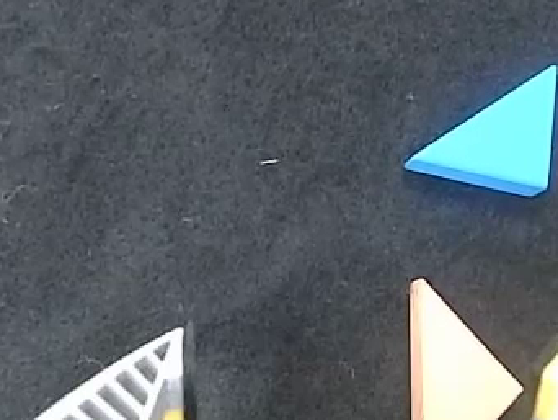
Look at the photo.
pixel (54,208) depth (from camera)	16.8 cm.
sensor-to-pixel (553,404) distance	12.2 cm.
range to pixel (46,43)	17.6 cm.
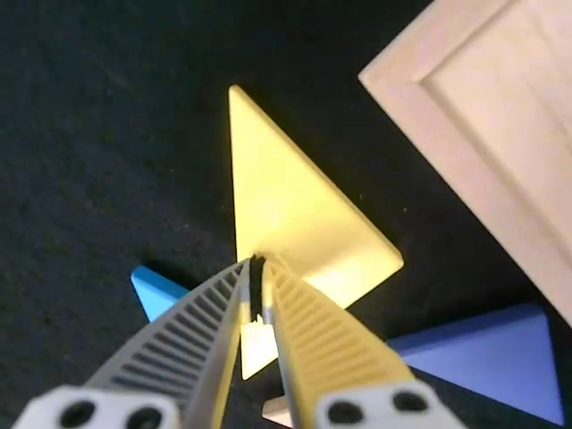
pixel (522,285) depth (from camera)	12.3 cm.
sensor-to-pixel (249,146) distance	10.6 cm.
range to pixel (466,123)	10.1 cm.
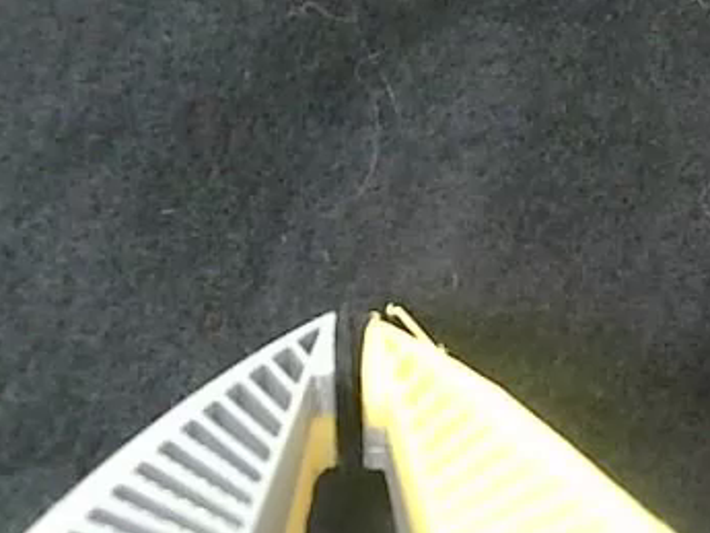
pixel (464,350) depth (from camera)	12.8 cm.
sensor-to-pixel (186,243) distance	13.0 cm.
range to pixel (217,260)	13.0 cm.
